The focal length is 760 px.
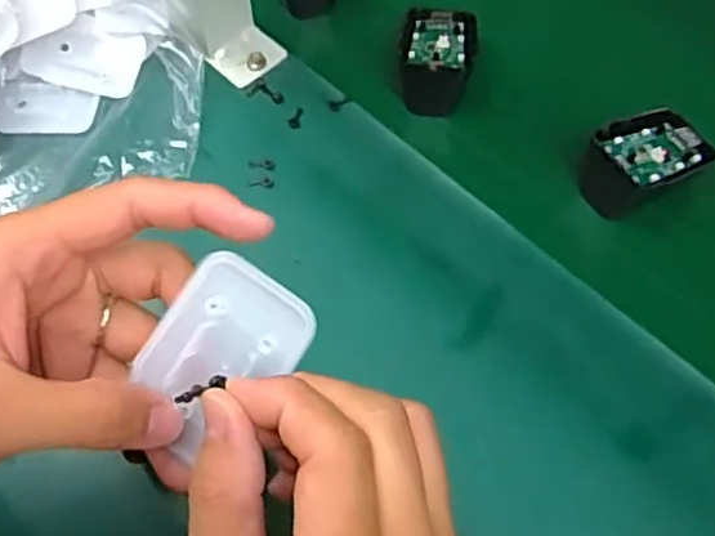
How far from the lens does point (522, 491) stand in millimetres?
346

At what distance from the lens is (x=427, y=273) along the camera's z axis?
0.392 m

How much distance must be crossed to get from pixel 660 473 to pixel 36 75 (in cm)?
40.2

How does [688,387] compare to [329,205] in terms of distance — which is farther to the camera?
[329,205]

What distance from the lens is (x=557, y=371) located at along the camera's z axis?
367 millimetres

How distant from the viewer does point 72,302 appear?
25.3 centimetres

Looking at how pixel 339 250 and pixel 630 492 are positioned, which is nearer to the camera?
pixel 630 492

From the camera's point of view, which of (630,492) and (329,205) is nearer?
(630,492)

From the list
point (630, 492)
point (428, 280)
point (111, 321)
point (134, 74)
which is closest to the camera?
point (111, 321)

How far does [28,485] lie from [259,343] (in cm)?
18.9

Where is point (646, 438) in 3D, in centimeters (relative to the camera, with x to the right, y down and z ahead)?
(13.2, 7.8, 35.5)

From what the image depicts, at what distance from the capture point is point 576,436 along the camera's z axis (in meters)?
0.356

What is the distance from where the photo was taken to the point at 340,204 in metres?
0.413

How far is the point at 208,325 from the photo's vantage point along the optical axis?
240 mm

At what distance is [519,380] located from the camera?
14.36 inches

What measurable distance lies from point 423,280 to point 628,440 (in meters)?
0.122

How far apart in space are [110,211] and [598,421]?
0.799ft

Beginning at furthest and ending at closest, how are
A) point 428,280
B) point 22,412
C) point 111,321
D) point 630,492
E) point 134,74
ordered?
point 134,74 → point 428,280 → point 630,492 → point 111,321 → point 22,412

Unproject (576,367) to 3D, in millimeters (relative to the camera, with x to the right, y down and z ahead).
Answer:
(105, 48, 368)

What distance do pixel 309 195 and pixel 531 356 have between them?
14.5 centimetres

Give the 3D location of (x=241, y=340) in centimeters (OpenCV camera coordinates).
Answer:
(-3.7, 2.3, 24.0)

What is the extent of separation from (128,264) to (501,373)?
0.190 m

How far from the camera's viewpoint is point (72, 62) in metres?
0.449
